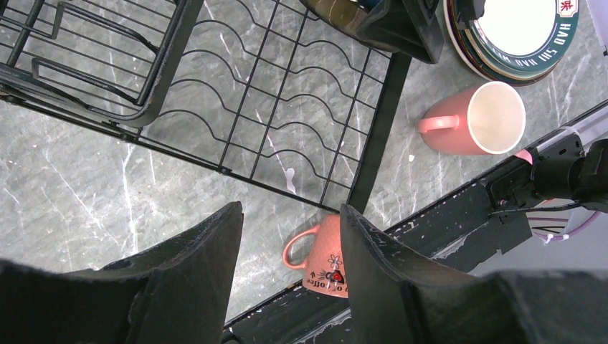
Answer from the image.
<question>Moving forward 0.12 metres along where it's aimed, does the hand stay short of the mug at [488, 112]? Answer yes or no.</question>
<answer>yes</answer>
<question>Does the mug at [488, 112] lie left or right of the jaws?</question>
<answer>right</answer>
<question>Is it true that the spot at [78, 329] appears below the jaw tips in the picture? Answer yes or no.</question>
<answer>yes</answer>
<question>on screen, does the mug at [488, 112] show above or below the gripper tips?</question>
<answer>above</answer>
